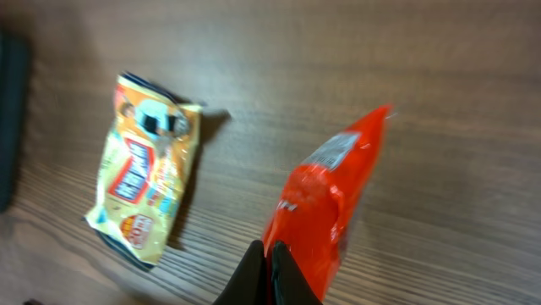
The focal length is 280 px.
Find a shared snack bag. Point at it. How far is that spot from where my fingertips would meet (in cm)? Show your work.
Where the fingertips would meet: at (267, 253), depth ≈ 9.5 cm
Shared snack bag: at (153, 136), depth ≈ 31.1 cm
Ahead = object depth - fingertip depth = 31.1 - 9.5 = 21.6 cm
Right of the fingertips ≈ -13.0 cm
Down from the fingertips ≈ -5.2 cm
Total distance = sqrt(ahead^2 + right^2 + down^2) = sqrt(21.6^2 + (-13.0)^2 + (-5.2)^2) = 25.7 cm
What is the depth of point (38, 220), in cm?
44.5
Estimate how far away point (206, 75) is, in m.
0.338
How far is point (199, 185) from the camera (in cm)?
33.5
